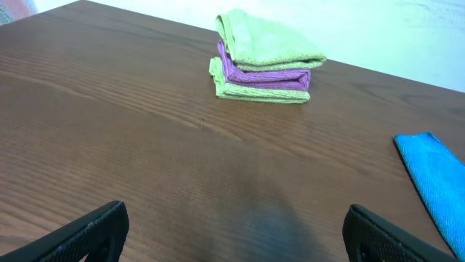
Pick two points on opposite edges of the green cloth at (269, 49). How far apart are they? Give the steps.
Actual size ≈ 16.4 cm
Opposite edges: (218, 31), (317, 66)
Size in pixels = √((317 − 218)² + (66 − 31)²) = 105 px
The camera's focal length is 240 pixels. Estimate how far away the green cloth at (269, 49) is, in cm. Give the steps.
Distance from the camera = focal length × actual size / size in pixels = 240 × 16.4 / 105 = 37.5 cm
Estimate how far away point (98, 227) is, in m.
0.077
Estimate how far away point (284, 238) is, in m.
0.234
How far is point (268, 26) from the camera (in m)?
0.393
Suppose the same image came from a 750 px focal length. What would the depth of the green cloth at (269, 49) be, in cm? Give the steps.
Distance from the camera = focal length × actual size / size in pixels = 750 × 16.4 / 105 = 117.1 cm
